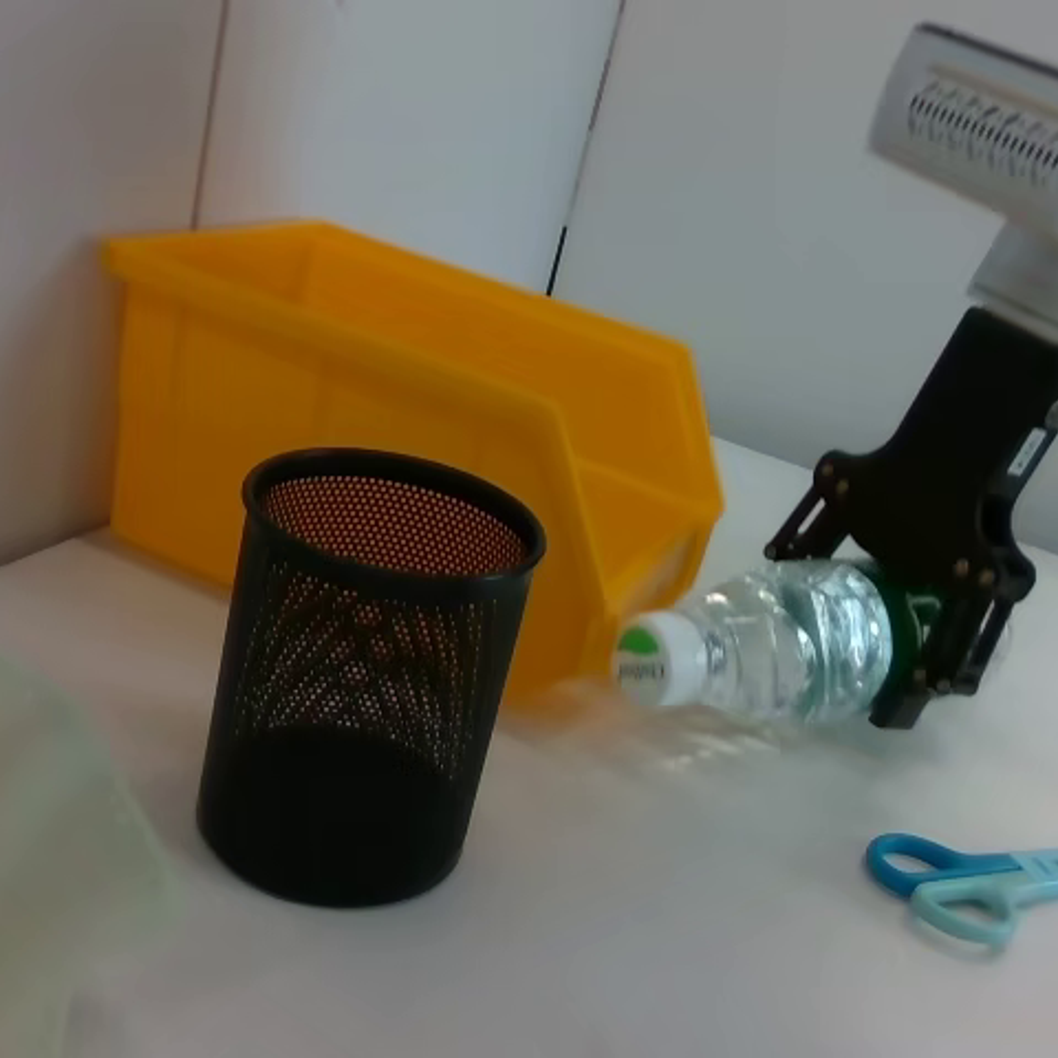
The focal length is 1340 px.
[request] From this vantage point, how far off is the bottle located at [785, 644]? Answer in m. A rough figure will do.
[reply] 0.48 meters
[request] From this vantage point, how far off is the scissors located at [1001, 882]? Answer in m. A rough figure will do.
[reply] 0.44 meters
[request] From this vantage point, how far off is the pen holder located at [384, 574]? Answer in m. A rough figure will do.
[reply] 0.32 meters
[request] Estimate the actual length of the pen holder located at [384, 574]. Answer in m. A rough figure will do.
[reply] 0.13 meters
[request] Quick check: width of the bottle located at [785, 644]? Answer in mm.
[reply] 54 millimeters
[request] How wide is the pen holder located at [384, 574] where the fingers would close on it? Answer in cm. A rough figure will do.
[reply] 7 centimeters
